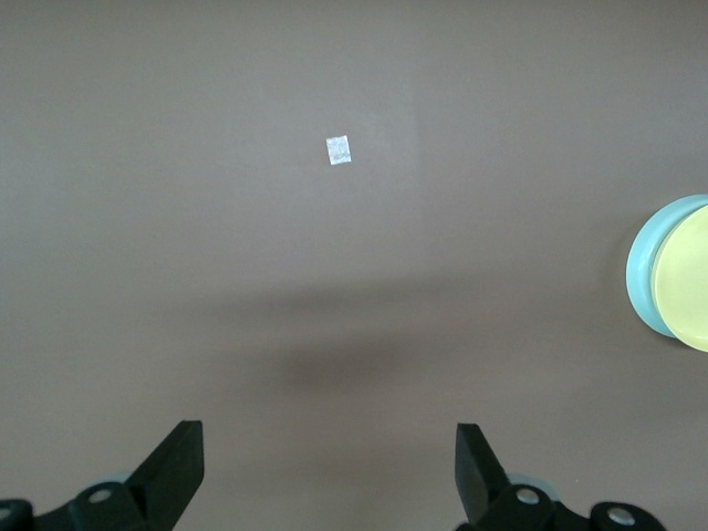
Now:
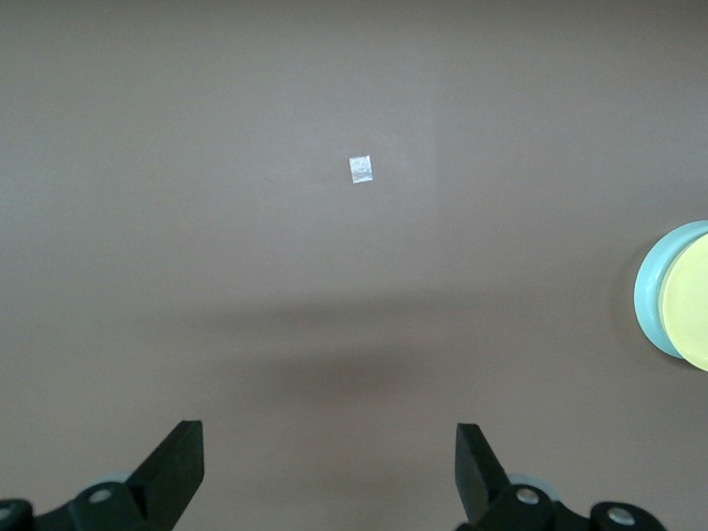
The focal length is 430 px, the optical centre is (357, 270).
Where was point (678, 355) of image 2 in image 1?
[672, 335]
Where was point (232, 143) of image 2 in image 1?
[203, 126]
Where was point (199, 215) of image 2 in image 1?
[172, 203]
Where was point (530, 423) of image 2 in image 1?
[521, 407]
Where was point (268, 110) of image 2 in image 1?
[238, 90]
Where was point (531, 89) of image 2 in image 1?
[516, 59]
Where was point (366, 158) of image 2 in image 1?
[344, 139]
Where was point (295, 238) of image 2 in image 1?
[273, 224]
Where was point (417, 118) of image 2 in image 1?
[396, 95]
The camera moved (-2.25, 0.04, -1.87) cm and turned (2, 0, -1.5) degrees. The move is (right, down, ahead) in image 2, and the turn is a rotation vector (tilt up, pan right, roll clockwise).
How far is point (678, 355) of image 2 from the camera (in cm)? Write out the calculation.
In image 1: (672, 335)
Lens distortion: small
Corrected for the turn = (672, 335) rotated by (-2, 0, 1.5) degrees = (672, 359)
Shift in x = 672 - 678 = -6 px, too small to triangulate
Depth ≈ 53.9 cm
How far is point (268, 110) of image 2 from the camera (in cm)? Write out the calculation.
In image 1: (238, 90)
Lens distortion: small
Corrected for the turn = (238, 90) rotated by (-2, 0, 1.5) degrees = (244, 104)
Shift in x = 244 - 268 = -24 px
Pixels from centre = 244 - 357 = -113 px
Depth = (focal length · move right - pixels from centre · move ahead) / shift = (430 · (-2.25) - (-113) · (-1.87)) / (-24) = (-967.5 - 211.31) / (-24) = -1178.81 / (-24) = 49.1 cm
